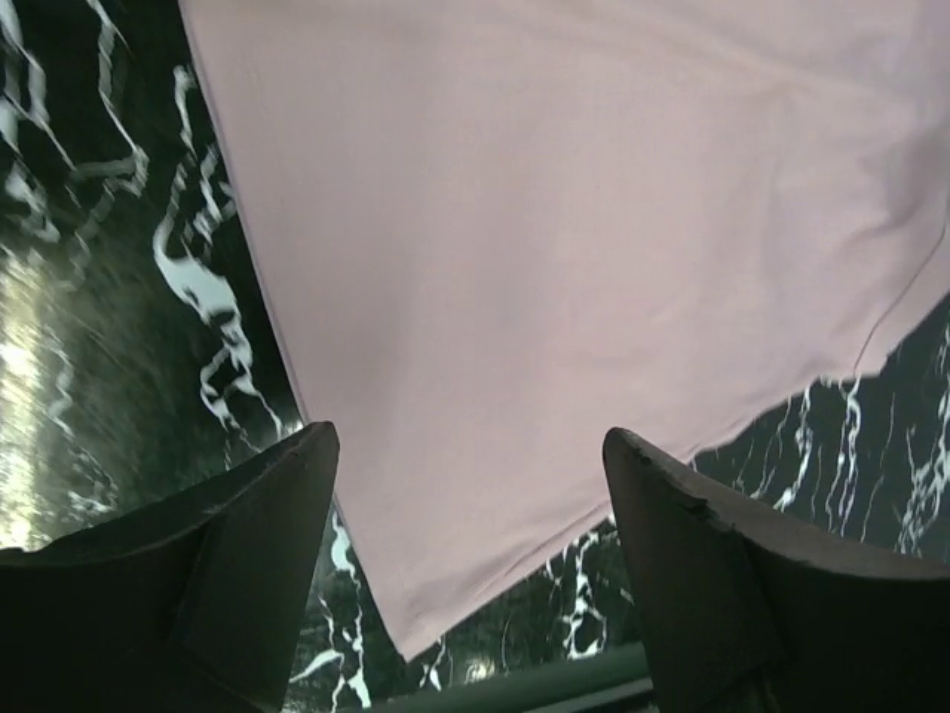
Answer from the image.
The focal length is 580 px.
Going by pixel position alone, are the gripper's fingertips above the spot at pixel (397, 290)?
no
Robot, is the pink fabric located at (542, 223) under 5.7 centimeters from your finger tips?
no
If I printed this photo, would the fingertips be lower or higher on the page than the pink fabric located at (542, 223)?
lower
